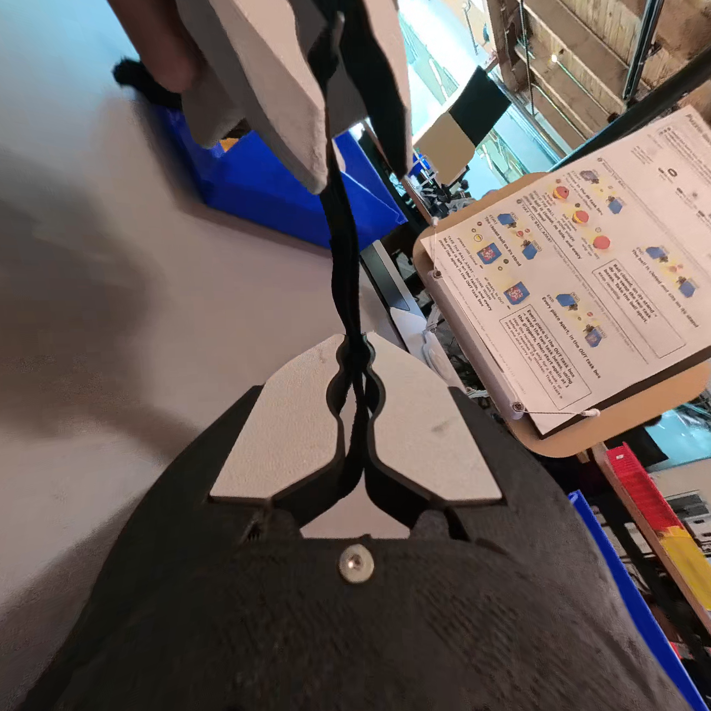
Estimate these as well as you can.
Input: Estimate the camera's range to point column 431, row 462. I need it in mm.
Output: 71 millimeters.
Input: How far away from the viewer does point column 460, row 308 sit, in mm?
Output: 375 millimeters.
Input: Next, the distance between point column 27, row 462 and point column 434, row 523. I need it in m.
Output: 0.155 meters.
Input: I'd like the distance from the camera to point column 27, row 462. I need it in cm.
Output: 11.6 centimeters.
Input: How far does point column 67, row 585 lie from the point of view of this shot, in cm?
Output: 10.8 centimeters.
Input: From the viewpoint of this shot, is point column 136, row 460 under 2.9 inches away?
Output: No.
